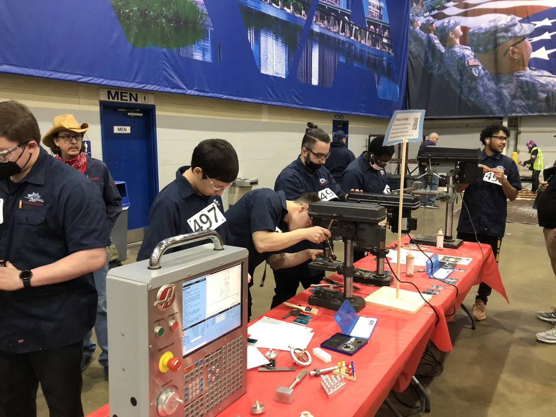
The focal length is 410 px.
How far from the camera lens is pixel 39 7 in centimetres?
345

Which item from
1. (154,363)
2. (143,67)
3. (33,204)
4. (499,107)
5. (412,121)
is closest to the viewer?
(154,363)

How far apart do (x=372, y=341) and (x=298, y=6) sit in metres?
6.36

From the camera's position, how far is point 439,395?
2176mm

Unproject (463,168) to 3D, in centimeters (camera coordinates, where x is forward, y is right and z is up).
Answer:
(278, 125, 27)

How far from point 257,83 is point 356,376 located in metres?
5.24

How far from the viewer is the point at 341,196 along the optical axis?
2.73 m

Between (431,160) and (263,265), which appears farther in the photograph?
(263,265)

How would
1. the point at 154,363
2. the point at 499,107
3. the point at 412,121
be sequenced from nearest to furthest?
the point at 154,363, the point at 412,121, the point at 499,107

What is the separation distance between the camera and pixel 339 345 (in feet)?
4.47

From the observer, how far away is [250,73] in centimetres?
574

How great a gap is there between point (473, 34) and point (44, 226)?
406 inches

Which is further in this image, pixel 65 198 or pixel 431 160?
pixel 431 160

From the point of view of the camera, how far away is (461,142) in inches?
399

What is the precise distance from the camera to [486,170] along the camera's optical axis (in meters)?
2.91

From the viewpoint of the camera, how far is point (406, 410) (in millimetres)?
2029

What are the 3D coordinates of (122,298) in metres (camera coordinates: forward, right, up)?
(0.78, -0.29, -0.17)

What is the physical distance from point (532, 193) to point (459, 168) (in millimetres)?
7382

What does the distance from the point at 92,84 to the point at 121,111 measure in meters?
0.66

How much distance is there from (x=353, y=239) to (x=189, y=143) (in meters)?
4.11

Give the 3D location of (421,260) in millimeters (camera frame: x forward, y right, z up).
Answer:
(2385, 829, -301)

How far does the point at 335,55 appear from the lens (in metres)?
7.65

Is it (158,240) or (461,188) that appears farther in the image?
(461,188)
